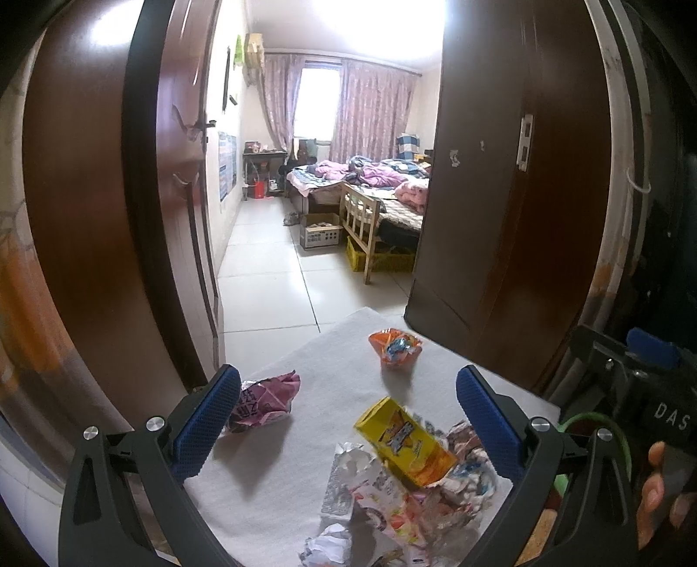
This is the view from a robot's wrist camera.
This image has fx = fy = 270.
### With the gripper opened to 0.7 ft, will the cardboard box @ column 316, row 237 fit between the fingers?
No

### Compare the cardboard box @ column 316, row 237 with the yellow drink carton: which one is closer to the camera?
yellow drink carton

